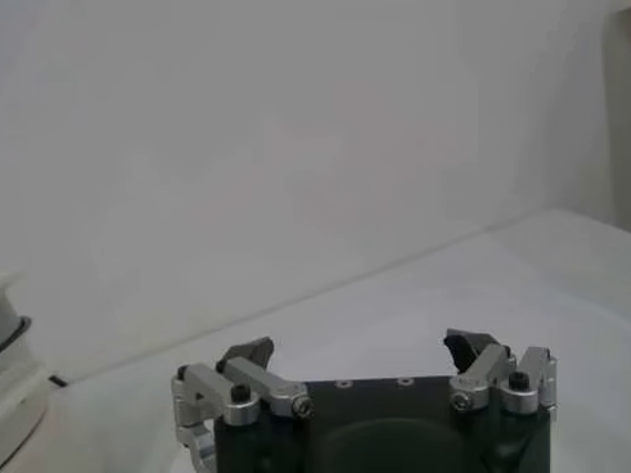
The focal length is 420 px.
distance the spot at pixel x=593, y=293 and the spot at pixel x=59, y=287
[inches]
roughly 24.8 in
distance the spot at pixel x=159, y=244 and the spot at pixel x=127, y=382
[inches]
roughly 7.0 in
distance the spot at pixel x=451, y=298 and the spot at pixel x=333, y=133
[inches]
roughly 9.3 in
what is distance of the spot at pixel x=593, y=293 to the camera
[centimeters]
roughly 32.3 cm
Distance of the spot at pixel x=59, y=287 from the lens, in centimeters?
roughly 59.1 cm
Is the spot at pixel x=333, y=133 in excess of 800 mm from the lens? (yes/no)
no
